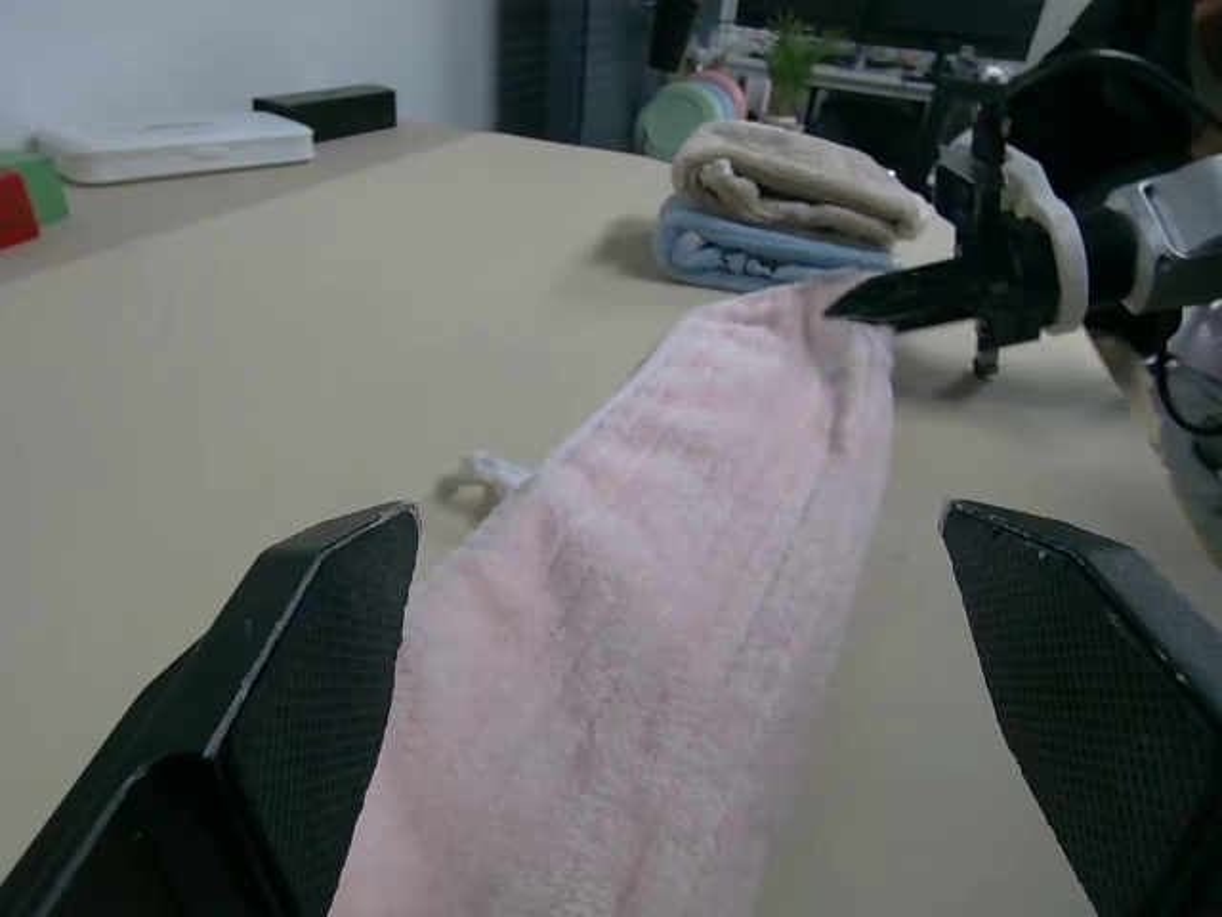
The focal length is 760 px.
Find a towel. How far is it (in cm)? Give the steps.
Position in the image: (617, 658)
Opposite edges: (450, 560), (831, 664)
Span in pixels = sqrt((831 - 450)^2 + (664 - 560)^2) = 395 px
Physical span: about 11.6 cm
Distance = focal length * physical span / span in pixels = 760 * 11.6 / 395 = 22.3 cm
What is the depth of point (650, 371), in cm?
35.5
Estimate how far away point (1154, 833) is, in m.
0.063
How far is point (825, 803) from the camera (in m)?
0.178
